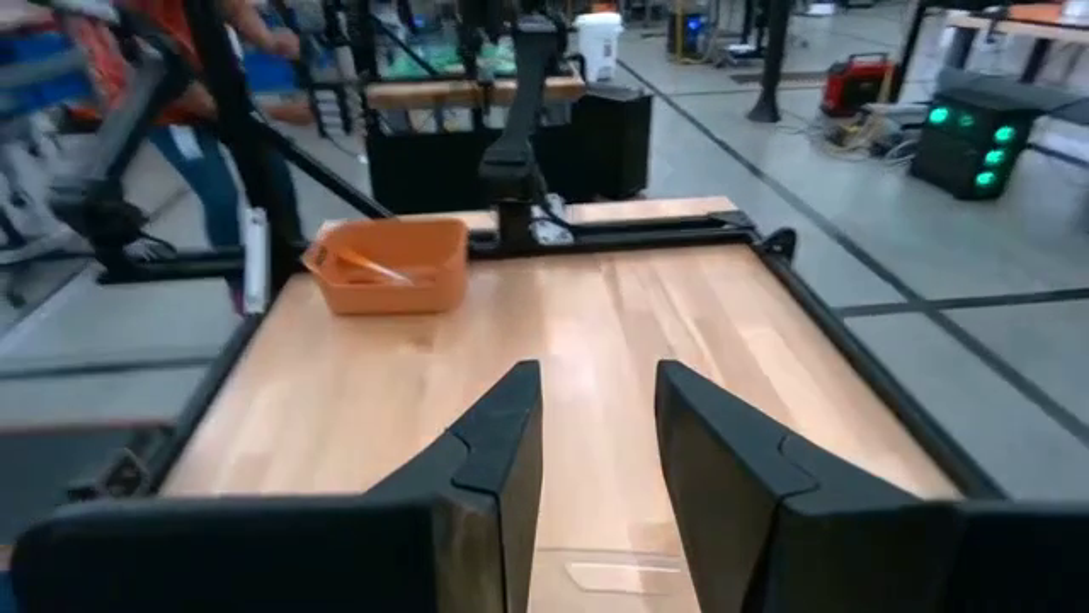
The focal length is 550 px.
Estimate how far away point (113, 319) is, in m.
2.419
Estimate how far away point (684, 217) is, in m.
0.942
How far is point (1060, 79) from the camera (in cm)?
317.3
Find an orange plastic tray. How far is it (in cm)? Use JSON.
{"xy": [414, 249], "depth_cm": 82.5}
